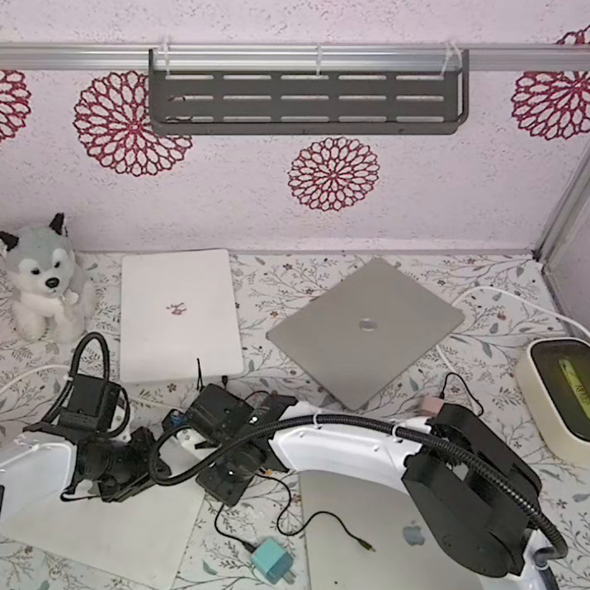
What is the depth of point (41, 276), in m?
0.97
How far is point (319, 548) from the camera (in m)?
0.86
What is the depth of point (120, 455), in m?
0.81
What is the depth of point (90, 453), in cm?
70.1
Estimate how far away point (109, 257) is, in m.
1.24
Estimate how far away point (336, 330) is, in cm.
111.4
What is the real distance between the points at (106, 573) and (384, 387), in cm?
52.5
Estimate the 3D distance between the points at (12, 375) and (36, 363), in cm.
4.4
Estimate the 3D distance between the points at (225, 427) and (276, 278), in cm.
51.8
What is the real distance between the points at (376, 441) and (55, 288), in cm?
60.7
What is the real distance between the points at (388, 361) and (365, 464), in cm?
50.5
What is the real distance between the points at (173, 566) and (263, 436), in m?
0.30
